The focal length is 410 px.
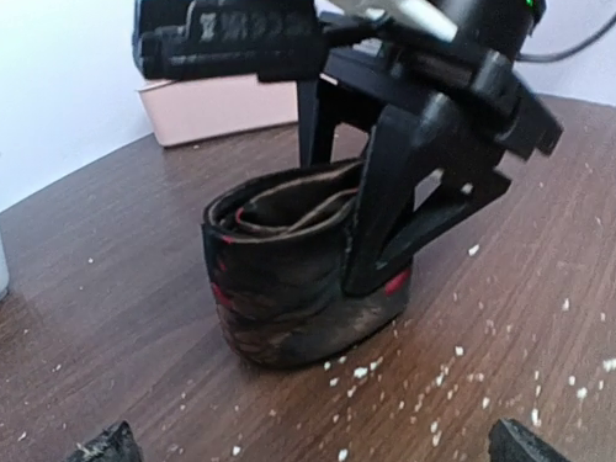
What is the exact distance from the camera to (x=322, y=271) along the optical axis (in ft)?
0.484

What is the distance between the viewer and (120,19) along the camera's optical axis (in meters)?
0.529

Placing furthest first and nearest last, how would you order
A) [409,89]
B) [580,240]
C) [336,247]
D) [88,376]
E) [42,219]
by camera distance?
1. [42,219]
2. [580,240]
3. [88,376]
4. [336,247]
5. [409,89]

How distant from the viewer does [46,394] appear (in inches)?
7.11

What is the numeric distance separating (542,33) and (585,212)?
0.364 meters

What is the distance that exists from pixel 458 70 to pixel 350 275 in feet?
0.269

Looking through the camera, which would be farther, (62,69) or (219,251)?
(62,69)

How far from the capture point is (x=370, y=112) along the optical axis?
0.578ft

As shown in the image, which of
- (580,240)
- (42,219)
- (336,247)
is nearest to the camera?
(336,247)

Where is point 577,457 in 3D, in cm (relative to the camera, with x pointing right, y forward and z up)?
(9.7, 11.2, -8.1)

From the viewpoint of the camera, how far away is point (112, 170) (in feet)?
1.566

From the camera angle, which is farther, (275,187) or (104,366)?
(104,366)

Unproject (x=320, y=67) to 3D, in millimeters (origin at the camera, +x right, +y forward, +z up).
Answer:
(4, 114, 48)

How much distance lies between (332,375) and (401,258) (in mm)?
59

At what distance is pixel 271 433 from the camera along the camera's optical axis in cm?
15.0

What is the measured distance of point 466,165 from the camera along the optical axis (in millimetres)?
135

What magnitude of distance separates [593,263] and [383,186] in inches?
5.96

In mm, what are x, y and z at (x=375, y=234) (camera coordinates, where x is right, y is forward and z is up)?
(24, 146, -1)

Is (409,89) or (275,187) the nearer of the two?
(409,89)

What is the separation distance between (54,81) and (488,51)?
1.921ft

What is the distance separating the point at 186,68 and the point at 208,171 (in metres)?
0.315

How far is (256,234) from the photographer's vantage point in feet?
0.451

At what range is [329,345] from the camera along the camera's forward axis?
0.168 m
